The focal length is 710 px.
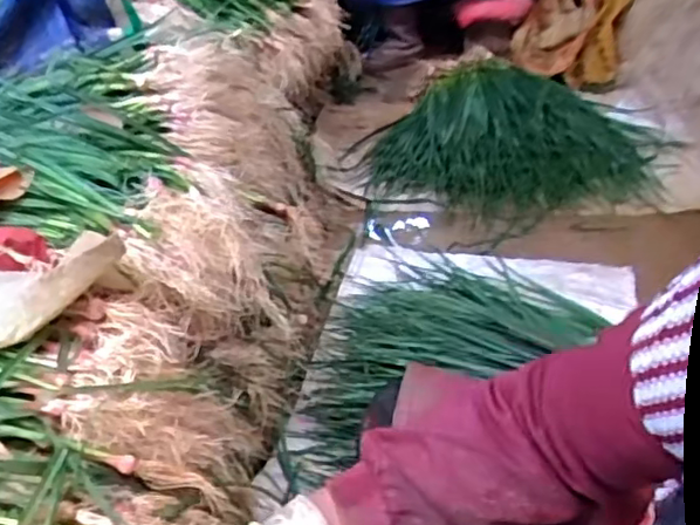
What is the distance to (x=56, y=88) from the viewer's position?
1.080 meters

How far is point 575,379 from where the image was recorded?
44.2cm

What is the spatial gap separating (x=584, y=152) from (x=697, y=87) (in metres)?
0.380

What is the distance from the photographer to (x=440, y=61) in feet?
6.701

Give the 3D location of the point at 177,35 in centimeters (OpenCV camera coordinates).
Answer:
(-30.0, -39.3, 123.1)

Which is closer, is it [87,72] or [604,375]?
[604,375]

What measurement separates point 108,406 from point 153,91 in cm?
62.8

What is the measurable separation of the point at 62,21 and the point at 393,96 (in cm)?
118.4

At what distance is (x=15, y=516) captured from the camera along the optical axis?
1.861 feet

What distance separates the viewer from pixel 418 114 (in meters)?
1.875

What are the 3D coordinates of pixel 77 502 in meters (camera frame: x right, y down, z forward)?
(-0.221, 0.195, 0.577)

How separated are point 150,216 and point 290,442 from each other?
437 millimetres

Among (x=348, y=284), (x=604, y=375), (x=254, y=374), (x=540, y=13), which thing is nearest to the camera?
(x=604, y=375)

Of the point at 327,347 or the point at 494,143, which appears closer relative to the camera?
the point at 327,347

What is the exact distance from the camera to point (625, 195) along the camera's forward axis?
1.598m

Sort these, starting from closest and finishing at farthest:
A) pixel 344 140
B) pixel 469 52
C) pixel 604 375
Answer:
pixel 604 375, pixel 344 140, pixel 469 52

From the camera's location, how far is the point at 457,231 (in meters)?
1.529

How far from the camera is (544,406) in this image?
44.5 centimetres

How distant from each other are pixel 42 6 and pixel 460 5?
1.340 m

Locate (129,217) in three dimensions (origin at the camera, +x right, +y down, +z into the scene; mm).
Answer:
(-237, -48, 761)

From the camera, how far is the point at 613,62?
7.026 feet

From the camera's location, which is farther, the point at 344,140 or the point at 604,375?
the point at 344,140

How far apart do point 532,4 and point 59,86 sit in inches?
65.10
